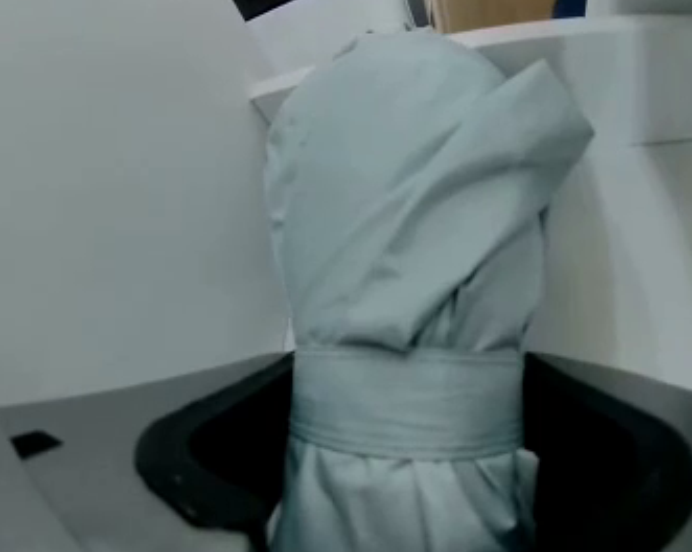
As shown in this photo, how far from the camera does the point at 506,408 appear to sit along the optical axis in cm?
8.7

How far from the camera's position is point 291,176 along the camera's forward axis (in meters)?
0.10

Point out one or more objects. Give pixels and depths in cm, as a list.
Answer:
- folded pale grey-blue umbrella (417, 256): 8.3 cm

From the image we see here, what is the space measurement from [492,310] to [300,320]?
0.06 m

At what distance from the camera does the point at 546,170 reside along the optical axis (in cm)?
7.8

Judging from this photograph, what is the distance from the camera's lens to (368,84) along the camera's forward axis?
0.09m

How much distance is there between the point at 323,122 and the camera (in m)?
0.10

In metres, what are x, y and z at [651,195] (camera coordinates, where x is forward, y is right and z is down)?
(0.107, 0.149, -0.031)

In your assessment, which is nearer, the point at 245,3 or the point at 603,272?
the point at 603,272

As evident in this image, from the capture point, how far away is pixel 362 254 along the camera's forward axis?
0.291 ft

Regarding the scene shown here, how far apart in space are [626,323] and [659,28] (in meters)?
0.13

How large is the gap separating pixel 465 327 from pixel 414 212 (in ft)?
0.11

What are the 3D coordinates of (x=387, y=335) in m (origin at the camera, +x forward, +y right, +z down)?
(0.084, 0.011, 0.016)

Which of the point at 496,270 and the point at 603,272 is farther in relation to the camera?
the point at 603,272

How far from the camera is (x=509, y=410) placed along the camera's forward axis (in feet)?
0.28

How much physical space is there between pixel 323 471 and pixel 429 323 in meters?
0.05

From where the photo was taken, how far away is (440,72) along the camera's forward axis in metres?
0.08
